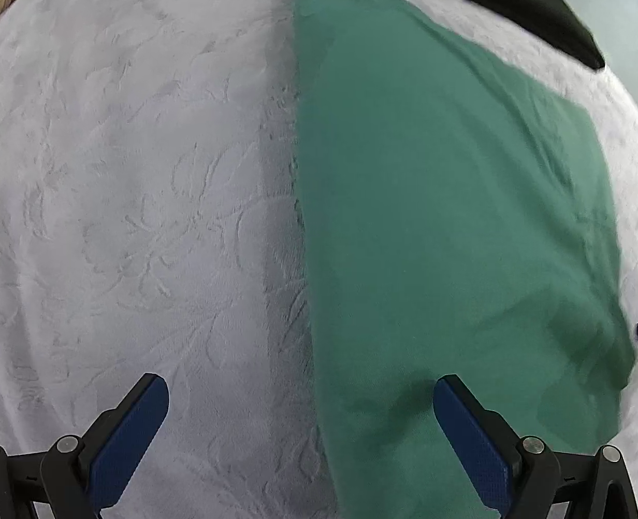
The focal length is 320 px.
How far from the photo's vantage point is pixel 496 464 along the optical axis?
0.203 ft

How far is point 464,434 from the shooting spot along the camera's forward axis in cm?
8.7

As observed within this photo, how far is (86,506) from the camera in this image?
0.120 ft

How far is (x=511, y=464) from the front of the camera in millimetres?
57

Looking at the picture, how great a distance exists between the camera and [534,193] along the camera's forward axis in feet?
0.479

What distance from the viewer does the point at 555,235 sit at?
143 millimetres
